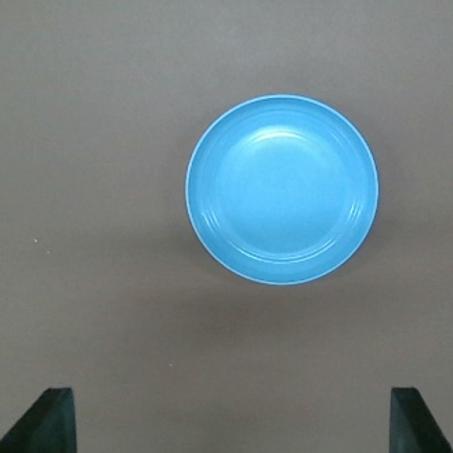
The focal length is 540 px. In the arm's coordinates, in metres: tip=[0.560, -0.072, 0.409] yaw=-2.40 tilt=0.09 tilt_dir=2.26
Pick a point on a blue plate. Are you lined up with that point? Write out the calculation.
Blue plate: at (283, 189)
Going straight down, the gripper lands at: (259, 190)
Gap right in the picture ≈ 0.025 m
Gap up in the picture ≈ 0.000 m
Picture right, in the arm's axes = (cos(yaw), sin(yaw)) = (cos(-2.40), sin(-2.40)) = (-0.737, -0.675)
Picture up, in the arm's axes = (-sin(yaw), cos(yaw)) = (0.675, -0.737)
Move = gap right × picture right + gap up × picture up = 0.025 × (-0.737, -0.675) + 0.000 × (0.675, -0.737) = (-0.018, -0.017) m
Goal = tip + move = (0.560, -0.072) + (-0.018, -0.017) = (0.542, -0.089) m
Length of the move = √((-0.018)² + (-0.017)²) = 0.025 m
Lined up (within 0.02 m)? 0.025 ≥ 0.02, so no
